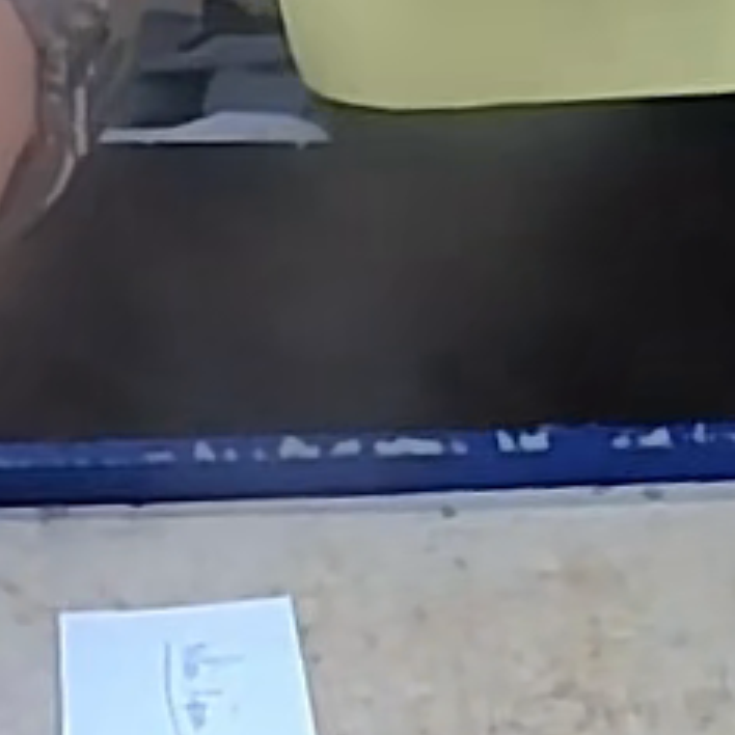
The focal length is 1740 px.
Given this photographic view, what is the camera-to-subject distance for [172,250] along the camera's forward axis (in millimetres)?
1591

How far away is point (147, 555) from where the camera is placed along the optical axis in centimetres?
52.3

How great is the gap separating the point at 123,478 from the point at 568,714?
15.9 centimetres

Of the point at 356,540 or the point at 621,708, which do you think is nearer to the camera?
the point at 621,708

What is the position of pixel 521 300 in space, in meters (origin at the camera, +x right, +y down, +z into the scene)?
(0.144, -0.062, 1.620)

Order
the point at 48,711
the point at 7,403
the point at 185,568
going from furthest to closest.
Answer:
the point at 7,403
the point at 185,568
the point at 48,711

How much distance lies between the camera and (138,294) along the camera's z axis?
5.215ft

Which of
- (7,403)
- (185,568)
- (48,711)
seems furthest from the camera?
(7,403)

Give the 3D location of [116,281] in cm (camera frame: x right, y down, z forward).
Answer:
(-22.0, -7.7, 157.9)

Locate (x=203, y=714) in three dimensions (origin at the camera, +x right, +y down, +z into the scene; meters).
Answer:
(-0.041, 0.090, 0.466)

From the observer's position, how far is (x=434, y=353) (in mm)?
1628

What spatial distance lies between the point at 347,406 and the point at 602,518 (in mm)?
1094

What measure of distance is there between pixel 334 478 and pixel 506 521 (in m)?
0.06

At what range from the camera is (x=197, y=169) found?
1581 mm

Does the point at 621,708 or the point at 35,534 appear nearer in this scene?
the point at 621,708

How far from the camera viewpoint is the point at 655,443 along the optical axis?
21.87 inches

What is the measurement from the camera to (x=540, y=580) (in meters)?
0.52

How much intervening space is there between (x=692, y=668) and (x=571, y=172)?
3.775ft

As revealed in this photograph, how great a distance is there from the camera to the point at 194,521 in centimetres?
53.8

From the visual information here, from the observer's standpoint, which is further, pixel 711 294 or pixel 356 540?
pixel 711 294

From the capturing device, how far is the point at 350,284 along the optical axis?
1619 mm

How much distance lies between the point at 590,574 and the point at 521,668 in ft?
0.15

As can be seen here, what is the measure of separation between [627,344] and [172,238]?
0.43 meters
